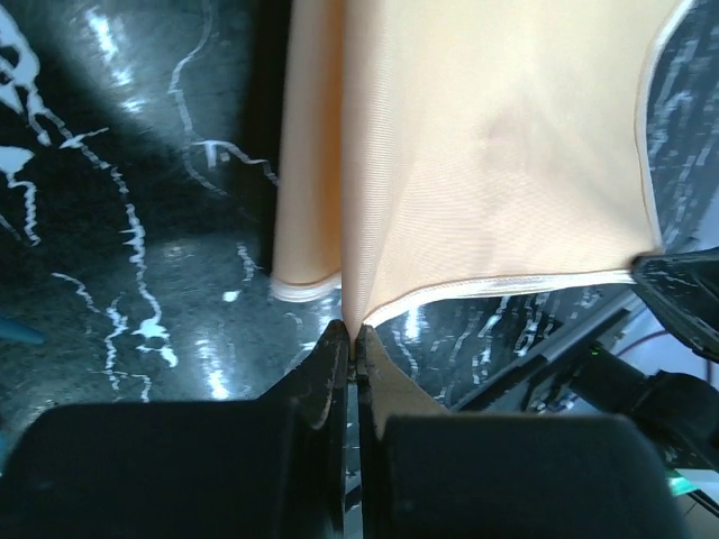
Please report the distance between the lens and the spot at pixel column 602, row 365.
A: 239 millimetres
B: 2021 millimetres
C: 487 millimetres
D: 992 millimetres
C
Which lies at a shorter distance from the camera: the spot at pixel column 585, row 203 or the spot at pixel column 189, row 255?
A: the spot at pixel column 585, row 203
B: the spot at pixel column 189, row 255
B
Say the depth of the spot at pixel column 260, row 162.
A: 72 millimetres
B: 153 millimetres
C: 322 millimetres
B
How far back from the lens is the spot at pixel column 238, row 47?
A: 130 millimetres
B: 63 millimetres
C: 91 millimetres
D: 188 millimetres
A
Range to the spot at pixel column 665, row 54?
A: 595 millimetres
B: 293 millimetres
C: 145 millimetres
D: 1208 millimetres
B
